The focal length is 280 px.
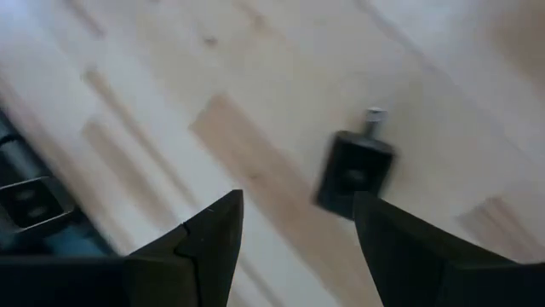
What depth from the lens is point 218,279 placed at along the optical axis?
76mm

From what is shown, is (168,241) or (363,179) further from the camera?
(363,179)

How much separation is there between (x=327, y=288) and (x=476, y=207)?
102 millimetres

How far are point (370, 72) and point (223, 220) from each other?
0.117 metres

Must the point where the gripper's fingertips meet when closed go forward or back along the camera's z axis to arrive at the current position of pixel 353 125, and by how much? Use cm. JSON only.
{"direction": "forward", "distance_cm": 5.0}

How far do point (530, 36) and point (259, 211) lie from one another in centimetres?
17.0

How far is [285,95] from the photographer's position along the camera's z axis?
0.558ft

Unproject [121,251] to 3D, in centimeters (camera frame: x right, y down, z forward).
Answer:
(-14.0, 8.9, 25.3)

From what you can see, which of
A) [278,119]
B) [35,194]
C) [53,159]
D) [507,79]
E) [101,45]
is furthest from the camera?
[53,159]

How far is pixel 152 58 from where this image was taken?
0.655 ft

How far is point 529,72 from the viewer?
0.417 ft

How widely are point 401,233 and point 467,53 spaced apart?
111 mm

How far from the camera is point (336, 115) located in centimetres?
16.2

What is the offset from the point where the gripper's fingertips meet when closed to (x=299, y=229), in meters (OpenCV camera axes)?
(0.007, 0.031, 0.075)

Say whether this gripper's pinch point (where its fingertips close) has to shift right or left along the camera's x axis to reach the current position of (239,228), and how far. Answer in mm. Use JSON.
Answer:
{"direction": "left", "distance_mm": 22}

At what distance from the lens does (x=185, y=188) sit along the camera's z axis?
0.212m

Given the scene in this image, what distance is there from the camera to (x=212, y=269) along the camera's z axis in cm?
7.0

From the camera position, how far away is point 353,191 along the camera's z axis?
13.3 centimetres

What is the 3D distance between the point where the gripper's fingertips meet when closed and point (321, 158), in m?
0.066

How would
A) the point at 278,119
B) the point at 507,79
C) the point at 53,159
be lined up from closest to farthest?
the point at 507,79 < the point at 278,119 < the point at 53,159

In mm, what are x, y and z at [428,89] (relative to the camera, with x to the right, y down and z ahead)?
(81, -34, 143)

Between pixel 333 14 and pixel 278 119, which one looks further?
pixel 278 119

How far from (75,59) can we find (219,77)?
5.43 inches

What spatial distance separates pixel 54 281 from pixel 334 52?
0.505 ft

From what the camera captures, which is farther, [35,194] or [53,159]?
[53,159]

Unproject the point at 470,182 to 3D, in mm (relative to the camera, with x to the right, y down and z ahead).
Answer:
(103, 15, 144)

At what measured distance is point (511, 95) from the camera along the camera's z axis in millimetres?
131
